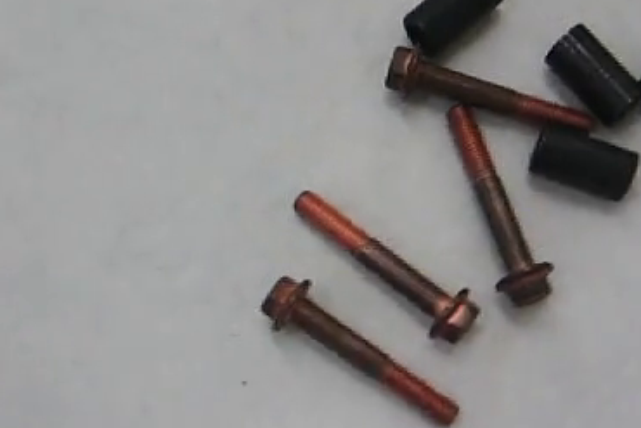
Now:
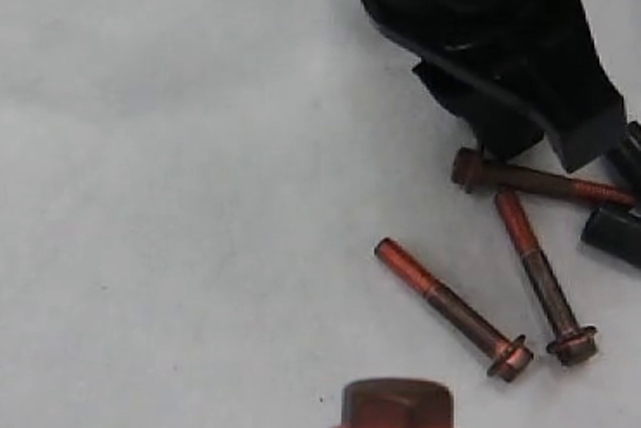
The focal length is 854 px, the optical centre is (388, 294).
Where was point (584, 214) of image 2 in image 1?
[532, 136]
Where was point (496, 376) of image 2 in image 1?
[438, 338]
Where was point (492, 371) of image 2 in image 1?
[434, 332]
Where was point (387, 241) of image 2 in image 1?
[307, 194]
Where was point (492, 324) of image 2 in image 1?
[432, 280]
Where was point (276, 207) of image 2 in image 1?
[173, 165]
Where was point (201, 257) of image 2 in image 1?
[93, 232]
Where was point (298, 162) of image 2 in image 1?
[194, 109]
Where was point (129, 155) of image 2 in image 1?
out of view
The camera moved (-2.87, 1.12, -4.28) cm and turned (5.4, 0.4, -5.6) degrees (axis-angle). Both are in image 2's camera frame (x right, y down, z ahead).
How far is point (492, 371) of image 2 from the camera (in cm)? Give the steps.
Match in image 1: (434, 332)
Lens distortion: small
Without the rotation = (434, 332) rotated by (-5.4, -0.4, 5.6) degrees = (420, 417)
Shift in x = 420 - 492 = -72 px
Pixels from centre = 420 - 388 = 32 px
Depth = (focal length * move right - pixels from centre * move ahead) / shift = (854 * (-2.87) - 32 * (-4.28)) / (-72) = (-2450.98 - (-136.96)) / (-72) = -2314.02 / (-72) = 32.1 cm
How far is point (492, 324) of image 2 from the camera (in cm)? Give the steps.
Match in image 1: (432, 280)
Lens distortion: small
Without the rotation = (432, 280) rotated by (-5.4, -0.4, 5.6) degrees = (423, 365)
Shift in x = 423 - 492 = -69 px
Pixels from centre = 423 - 388 = 35 px
Depth = (focal length * move right - pixels from centre * move ahead) / shift = (854 * (-2.87) - 35 * (-4.28)) / (-69) = (-2450.98 - (-149.8)) / (-69) = -2301.18 / (-69) = 33.4 cm
